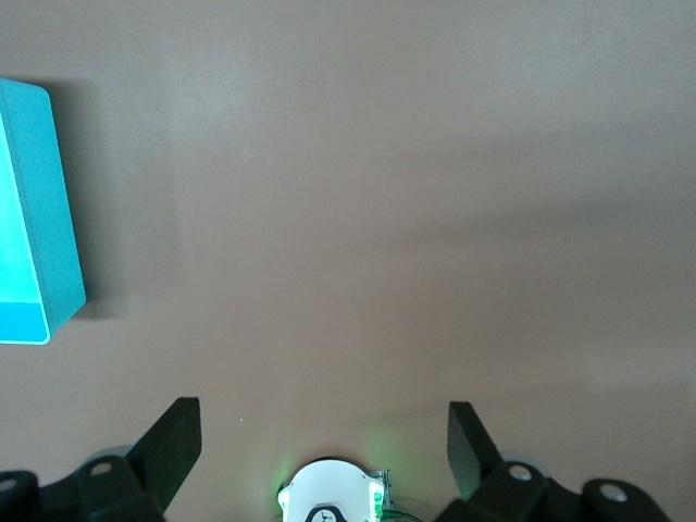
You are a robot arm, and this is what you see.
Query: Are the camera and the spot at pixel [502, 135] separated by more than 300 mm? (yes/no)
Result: Yes
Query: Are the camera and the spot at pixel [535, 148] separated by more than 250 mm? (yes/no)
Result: Yes
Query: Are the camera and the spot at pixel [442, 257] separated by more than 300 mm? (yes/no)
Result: Yes
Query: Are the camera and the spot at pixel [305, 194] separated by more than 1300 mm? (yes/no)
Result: No
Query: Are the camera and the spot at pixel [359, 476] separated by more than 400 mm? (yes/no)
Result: Yes
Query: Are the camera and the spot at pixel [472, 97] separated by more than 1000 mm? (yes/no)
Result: No
